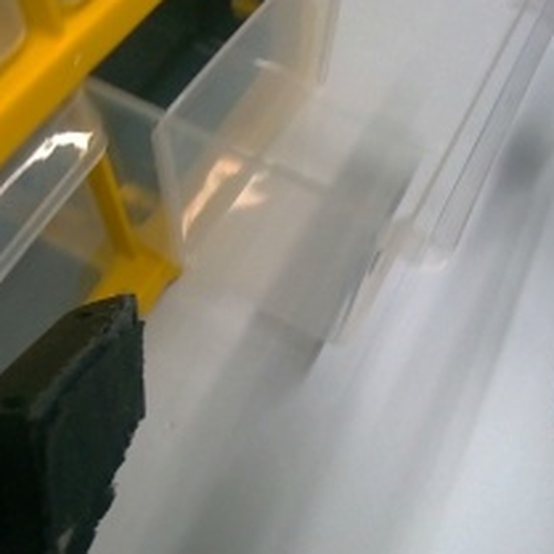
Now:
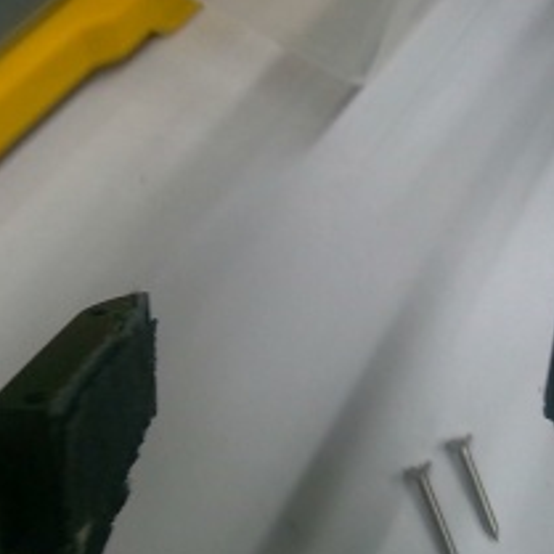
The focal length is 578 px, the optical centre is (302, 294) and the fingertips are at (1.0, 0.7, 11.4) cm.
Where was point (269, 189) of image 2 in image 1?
[273, 424]
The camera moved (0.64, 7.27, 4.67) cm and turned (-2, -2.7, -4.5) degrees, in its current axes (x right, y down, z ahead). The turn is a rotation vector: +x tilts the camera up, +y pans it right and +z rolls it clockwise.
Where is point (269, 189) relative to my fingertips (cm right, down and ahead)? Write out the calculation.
In image 1: (273, 424)
Lens distortion: small
Without the rotation = (273, 424) rotated by (2, 2.7, 4.5) degrees = (291, 401)
Parallax in y = 401 - 189 = 212 px
Pixels from centre = 401 - 294 = 107 px
Depth = (focal length × move down - pixels from centre × move ahead) / parallax = (578 × 7.27 - 107 × 4.67) / 212 = (4202.06 - 499.69) / 212 = 3702.37 / 212 = 17.5 cm
Right of the camera = (x - centre x) × depth / focal length = (269 - 302) × 17.5 / 578 = -1.0 cm
Down from the camera = (y - centre y) × depth / focal length = (189 - 294) × 17.5 / 578 = -3.2 cm
Offset = (right, down, depth) - fingertips = (-1.0, -3.2, 17.5) - (1.0, 0.7, 11.4) = (-2.0, -3.9, 6.1) cm
Between the fingers? no
